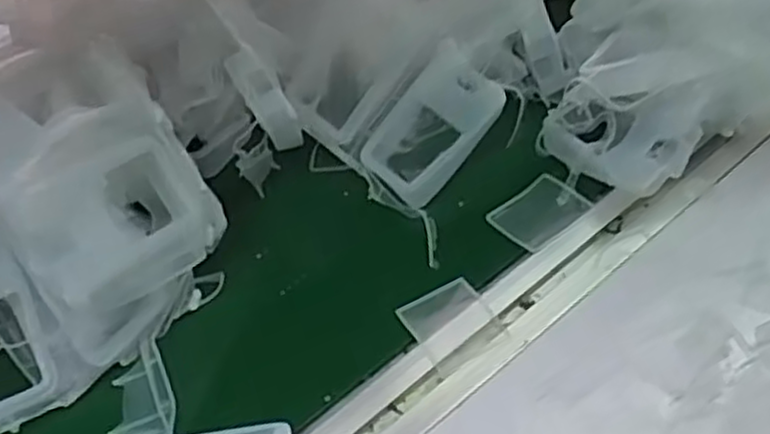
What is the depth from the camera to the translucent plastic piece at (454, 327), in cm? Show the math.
Edge pixels: (418, 344), (485, 302)
Physical span across the line of sight: about 4.3 cm
Span in pixels = sqrt((485 - 418)^2 + (344 - 302)^2) = 79 px
Focal length: about 780 px
Distance from the camera = focal length * physical span / span in pixels = 780 * 4.3 / 79 = 42.5 cm
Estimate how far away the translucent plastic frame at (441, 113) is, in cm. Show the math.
Edge pixels: (477, 71), (388, 186)
Physical span across the line of sight: about 9.4 cm
Span in pixels = sqrt((477 - 388)^2 + (186 - 71)^2) = 145 px
Distance from the camera = focal length * physical span / span in pixels = 780 * 9.4 / 145 = 50.6 cm
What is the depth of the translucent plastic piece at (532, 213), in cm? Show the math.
Edge pixels: (506, 236), (570, 186)
Physical span across the line of sight: about 5.0 cm
Span in pixels = sqrt((570 - 506)^2 + (236 - 186)^2) = 81 px
Distance from the camera = focal length * physical span / span in pixels = 780 * 5.0 / 81 = 48.1 cm
